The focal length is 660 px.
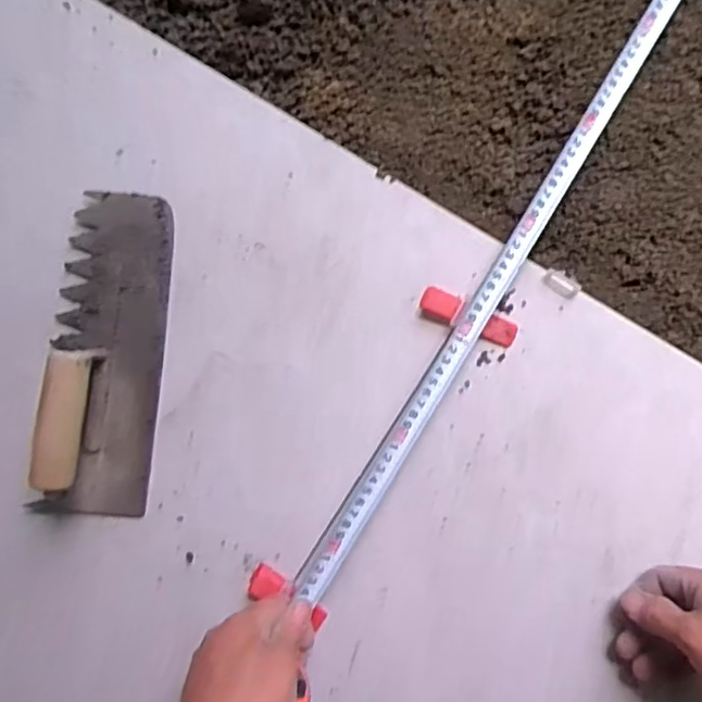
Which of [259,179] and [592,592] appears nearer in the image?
[592,592]

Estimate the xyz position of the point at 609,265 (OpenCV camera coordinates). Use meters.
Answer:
(0.219, -0.072, 0.543)

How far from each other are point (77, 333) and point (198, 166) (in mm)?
181

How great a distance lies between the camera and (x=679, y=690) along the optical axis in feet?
1.691

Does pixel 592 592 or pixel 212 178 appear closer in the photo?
pixel 592 592

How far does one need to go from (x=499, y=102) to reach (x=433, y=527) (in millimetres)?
369

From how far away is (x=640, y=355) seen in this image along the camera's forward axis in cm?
52.7

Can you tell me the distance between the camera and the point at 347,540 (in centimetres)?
53.0

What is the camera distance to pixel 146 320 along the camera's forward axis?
0.592 m

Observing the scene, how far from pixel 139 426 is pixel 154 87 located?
12.28 inches

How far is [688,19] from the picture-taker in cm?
53.4

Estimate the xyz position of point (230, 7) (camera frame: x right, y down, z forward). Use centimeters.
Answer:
(-11.3, -32.3, 60.6)

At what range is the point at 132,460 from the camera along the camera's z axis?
0.590m

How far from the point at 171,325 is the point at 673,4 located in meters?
0.511

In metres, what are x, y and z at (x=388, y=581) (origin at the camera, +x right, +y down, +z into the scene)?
(0.032, 0.186, 0.555)

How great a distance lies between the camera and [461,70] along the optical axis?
1.870 ft

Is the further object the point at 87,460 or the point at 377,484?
the point at 87,460

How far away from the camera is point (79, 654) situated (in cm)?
59.5

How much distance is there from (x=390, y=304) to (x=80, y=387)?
0.255 metres

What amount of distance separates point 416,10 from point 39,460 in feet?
1.606

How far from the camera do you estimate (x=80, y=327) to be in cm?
59.7
